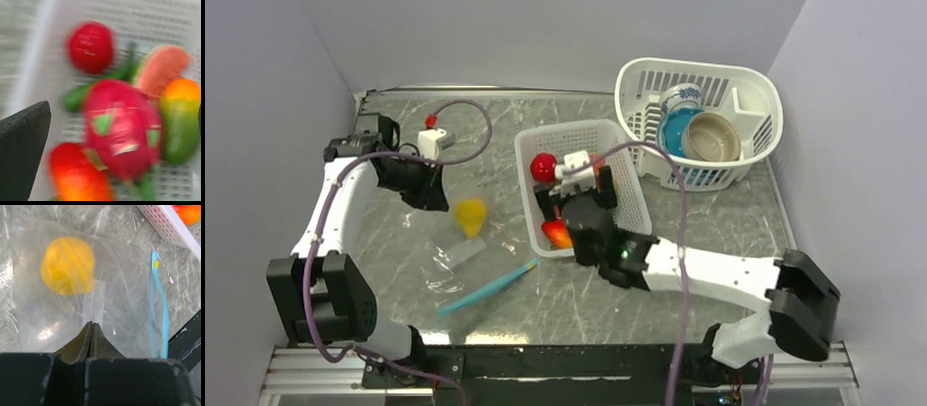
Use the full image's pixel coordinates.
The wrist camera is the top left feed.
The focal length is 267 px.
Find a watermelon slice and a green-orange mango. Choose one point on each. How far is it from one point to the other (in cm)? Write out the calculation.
Watermelon slice: at (161, 67), depth ≈ 39.2 cm
Green-orange mango: at (181, 111), depth ≈ 33.8 cm
Offset across the image ≈ 6.1 cm
Depth offset = 39.2 - 33.8 = 5.4 cm
Straight-line distance = √(offset across the image² + depth offset²) = √(6.1² + 5.4²) = 8.1 cm
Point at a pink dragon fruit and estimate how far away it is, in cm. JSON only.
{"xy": [117, 139], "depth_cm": 27.7}
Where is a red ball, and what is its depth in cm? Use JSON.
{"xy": [91, 46], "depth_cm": 35.3}
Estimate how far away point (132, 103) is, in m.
0.30
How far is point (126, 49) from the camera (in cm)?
44.8
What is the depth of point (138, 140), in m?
0.28
